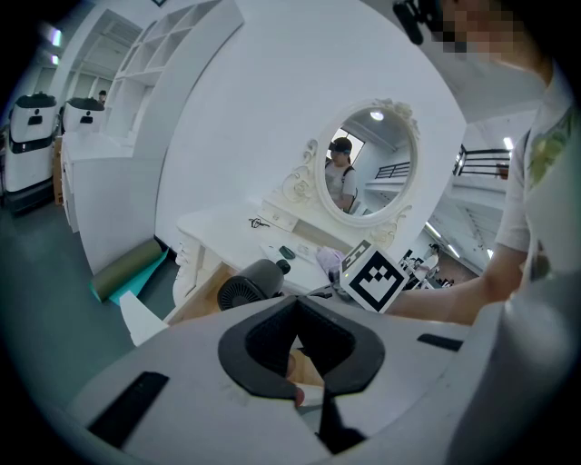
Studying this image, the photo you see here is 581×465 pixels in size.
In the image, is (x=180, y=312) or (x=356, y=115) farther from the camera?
(x=356, y=115)

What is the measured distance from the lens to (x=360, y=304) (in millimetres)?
133

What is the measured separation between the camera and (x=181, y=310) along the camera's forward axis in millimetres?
188

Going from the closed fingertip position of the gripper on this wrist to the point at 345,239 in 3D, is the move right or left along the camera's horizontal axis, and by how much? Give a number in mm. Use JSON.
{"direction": "right", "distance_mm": 241}

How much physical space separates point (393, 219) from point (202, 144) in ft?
3.772

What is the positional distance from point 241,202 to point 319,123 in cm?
52.6

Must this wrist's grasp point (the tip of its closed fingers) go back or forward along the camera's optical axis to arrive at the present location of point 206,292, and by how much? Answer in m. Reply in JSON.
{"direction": "forward", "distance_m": 0.181}

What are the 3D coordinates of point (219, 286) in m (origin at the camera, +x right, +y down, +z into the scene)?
(-0.211, 0.159, 0.352)

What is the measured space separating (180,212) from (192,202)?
5.79 inches

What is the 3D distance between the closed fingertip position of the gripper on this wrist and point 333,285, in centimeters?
10.4

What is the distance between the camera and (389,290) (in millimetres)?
131

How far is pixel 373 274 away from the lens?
0.449 ft

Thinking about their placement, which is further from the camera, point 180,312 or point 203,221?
point 203,221

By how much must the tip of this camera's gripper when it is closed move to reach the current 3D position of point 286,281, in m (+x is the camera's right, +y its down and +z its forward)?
(-0.022, 0.067, 0.209)

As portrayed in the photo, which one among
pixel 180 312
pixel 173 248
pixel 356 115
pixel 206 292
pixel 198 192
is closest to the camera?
pixel 180 312

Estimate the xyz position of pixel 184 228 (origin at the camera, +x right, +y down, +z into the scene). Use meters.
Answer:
(-0.275, -0.008, 0.297)

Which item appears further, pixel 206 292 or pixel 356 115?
pixel 356 115

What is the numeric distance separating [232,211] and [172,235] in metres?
0.794

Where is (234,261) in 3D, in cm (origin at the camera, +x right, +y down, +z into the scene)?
(-13.3, 6.9, 29.8)

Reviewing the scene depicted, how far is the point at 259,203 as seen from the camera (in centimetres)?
69.9

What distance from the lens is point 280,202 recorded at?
2.157 ft

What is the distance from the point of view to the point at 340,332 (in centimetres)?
6.0

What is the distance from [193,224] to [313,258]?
1.283 ft

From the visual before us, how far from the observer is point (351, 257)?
0.184m

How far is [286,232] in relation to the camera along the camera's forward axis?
564mm

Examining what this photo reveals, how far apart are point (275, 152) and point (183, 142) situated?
0.630m

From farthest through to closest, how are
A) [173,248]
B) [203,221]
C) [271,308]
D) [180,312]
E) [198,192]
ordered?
[173,248]
[198,192]
[203,221]
[180,312]
[271,308]
